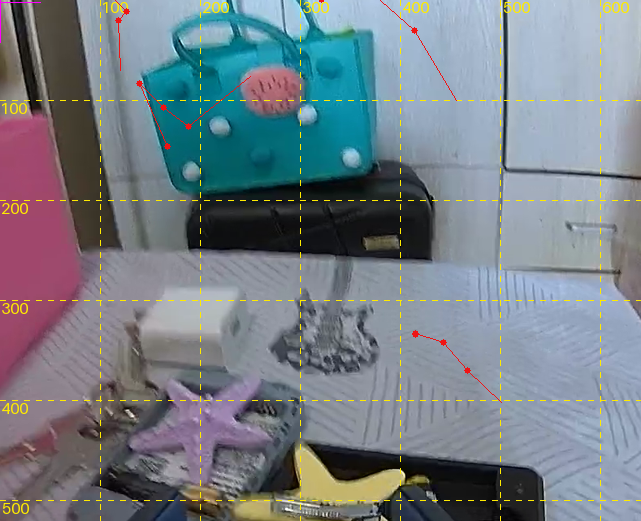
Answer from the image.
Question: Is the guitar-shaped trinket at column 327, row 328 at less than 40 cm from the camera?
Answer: Yes.

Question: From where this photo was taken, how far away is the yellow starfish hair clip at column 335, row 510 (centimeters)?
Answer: That's 14.9 cm.

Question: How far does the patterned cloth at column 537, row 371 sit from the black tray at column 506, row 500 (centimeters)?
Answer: That's roughly 10.5 cm.

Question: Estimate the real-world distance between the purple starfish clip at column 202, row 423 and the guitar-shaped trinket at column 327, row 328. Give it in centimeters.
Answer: Somewhere around 10.5 cm.

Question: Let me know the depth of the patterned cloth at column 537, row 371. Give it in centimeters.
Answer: About 26.0 cm.

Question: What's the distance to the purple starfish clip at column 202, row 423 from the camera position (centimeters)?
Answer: Depth: 21.1 cm.

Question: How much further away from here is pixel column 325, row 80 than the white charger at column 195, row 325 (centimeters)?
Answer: Close to 54.5 cm.

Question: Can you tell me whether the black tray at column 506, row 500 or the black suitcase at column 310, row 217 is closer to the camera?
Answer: The black tray is nearer the lens.

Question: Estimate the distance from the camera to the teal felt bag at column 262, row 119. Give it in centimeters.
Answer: It's 83.7 cm away.

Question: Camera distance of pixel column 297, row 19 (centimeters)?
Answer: Its depth is about 94.6 cm.

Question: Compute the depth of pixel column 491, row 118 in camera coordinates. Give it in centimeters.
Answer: Around 98.9 cm.

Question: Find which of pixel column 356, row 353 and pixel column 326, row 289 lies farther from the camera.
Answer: Pixel column 326, row 289.

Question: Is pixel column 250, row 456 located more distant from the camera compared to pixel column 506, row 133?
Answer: No.

